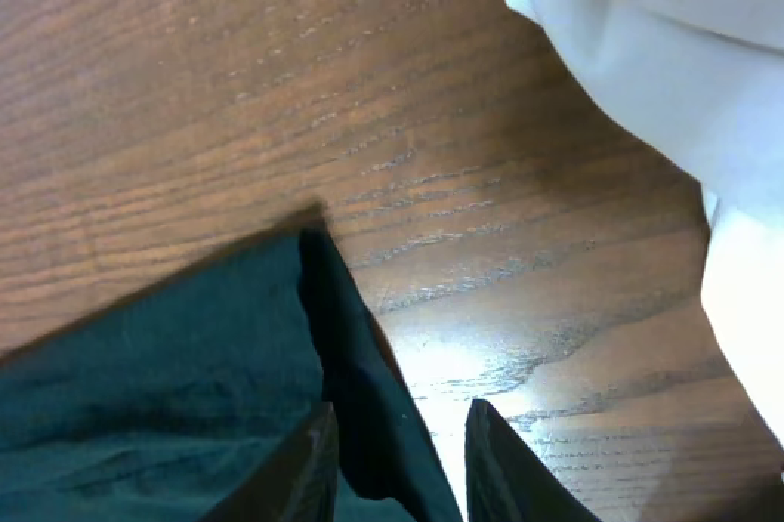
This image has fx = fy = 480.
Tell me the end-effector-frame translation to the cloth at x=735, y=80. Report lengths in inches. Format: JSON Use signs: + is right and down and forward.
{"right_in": 2.6, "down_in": -2.6, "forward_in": 1.2}
